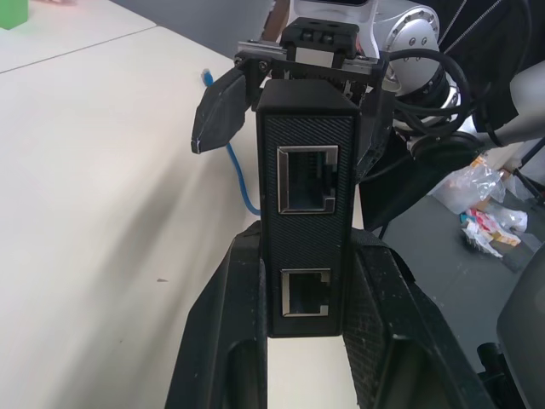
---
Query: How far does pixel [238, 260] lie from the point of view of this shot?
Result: 0.076m
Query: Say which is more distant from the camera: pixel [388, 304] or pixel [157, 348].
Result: pixel [157, 348]
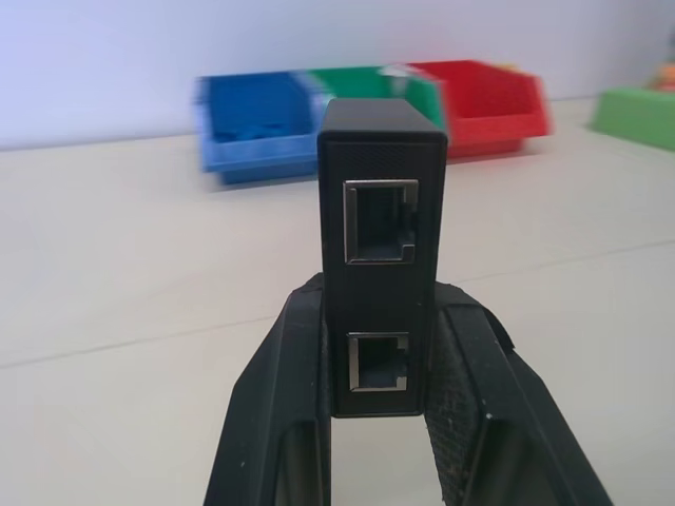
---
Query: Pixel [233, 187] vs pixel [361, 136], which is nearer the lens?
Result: pixel [361, 136]
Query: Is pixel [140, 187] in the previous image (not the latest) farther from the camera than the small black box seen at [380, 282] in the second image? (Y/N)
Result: Y
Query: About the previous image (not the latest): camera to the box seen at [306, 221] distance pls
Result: 0.076m
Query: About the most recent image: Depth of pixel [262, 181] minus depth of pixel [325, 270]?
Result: 0.331m
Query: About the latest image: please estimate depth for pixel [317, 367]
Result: 0.066m
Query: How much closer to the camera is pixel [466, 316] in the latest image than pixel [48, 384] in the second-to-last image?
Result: 0.076m
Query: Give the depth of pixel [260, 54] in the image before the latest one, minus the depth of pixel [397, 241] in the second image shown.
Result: 0.098m
